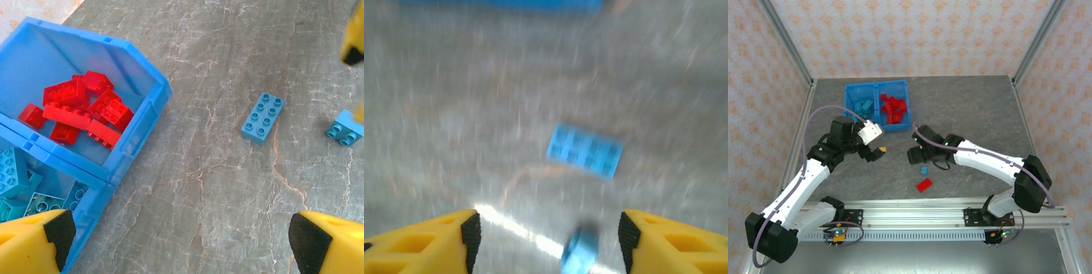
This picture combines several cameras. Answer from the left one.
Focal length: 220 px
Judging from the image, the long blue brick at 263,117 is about 6.7 centimeters long.
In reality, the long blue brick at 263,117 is 3.1 centimeters wide.
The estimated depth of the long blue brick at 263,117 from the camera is 28.6 centimeters.
